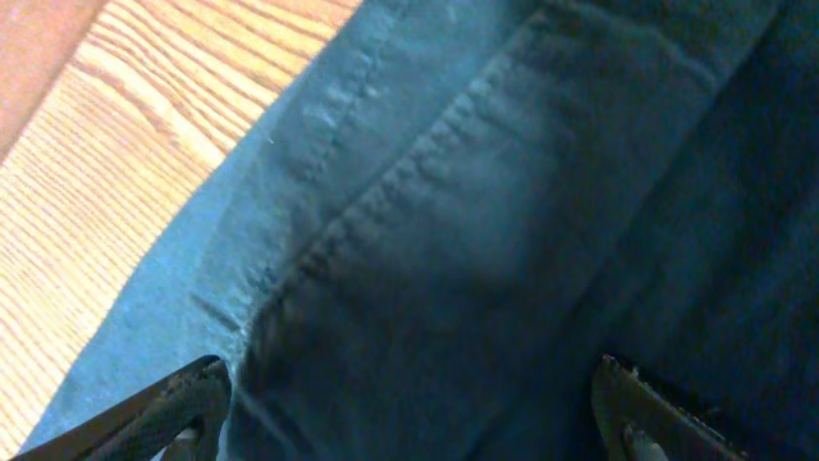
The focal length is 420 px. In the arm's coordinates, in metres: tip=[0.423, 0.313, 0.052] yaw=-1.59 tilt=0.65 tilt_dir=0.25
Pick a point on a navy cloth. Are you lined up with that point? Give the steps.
Navy cloth: pixel (513, 200)
Going straight down, the gripper lands at: (417, 371)
Gap right in the image ≈ 0.024 m
Gap up in the image ≈ 0.043 m
Image right, in the arm's axes = (cos(yaw), sin(yaw)) = (cos(-1.59), sin(-1.59)) = (-0.019, -1.000)
Image up, in the arm's axes = (-sin(yaw), cos(yaw)) = (1.000, -0.019)
Move = gap right · image right + gap up · image up = 0.024 · (-0.019, -1.000) + 0.043 · (1.000, -0.019) = (0.043, -0.025) m
Goal = tip + move = (0.423, 0.313) + (0.043, -0.025) = (0.466, 0.288) m
Length of the move = √(0.043² + (-0.025)²) = 0.050 m
Lined up (within 0.02 m)? 0.050 ≥ 0.02, so no
